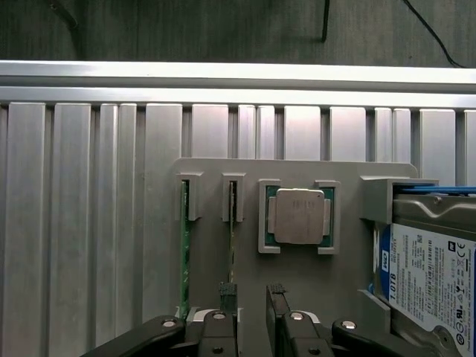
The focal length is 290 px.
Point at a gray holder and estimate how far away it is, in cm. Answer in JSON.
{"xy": [297, 282], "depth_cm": 24.3}
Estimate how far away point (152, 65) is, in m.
0.254
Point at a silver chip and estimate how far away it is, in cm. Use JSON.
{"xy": [299, 216], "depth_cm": 23.0}
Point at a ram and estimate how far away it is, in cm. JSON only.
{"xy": [232, 246], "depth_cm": 22.5}
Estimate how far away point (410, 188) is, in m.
0.206
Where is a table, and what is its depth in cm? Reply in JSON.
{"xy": [75, 224], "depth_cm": 25.0}
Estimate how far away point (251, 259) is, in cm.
24.2
